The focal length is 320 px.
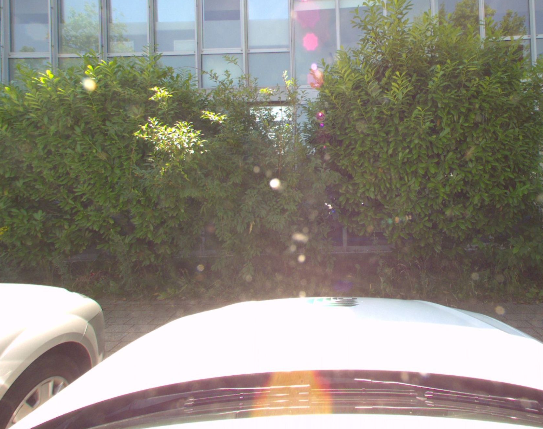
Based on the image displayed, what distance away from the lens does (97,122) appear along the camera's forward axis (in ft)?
14.3

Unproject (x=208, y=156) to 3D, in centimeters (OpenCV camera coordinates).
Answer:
(-67, -64, 363)

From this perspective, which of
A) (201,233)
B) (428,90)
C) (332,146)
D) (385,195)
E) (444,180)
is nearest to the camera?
(428,90)

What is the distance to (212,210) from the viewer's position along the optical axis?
175 inches

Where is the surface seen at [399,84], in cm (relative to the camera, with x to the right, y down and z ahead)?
(153, -153, 345)

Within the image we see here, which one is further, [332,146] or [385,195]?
[332,146]

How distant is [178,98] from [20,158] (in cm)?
205

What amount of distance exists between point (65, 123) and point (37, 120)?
31 centimetres

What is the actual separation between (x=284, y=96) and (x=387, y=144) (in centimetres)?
140

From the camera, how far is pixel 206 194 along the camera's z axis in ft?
11.9

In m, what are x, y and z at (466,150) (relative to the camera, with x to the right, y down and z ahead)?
(2.32, -0.73, 3.37)

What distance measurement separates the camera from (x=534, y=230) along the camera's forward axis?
3659 millimetres

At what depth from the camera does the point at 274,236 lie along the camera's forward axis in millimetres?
3993

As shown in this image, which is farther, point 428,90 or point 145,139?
point 145,139

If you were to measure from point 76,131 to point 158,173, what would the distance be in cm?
157

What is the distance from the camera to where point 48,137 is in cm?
431

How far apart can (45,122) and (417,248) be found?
16.4ft

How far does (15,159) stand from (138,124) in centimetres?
171

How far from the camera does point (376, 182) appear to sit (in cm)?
375

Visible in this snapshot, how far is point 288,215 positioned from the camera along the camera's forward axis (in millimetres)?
3774

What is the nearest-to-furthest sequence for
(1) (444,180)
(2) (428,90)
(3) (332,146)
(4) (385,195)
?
(2) (428,90), (1) (444,180), (4) (385,195), (3) (332,146)

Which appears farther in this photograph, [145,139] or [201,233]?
[201,233]

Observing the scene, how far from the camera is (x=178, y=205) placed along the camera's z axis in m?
4.51
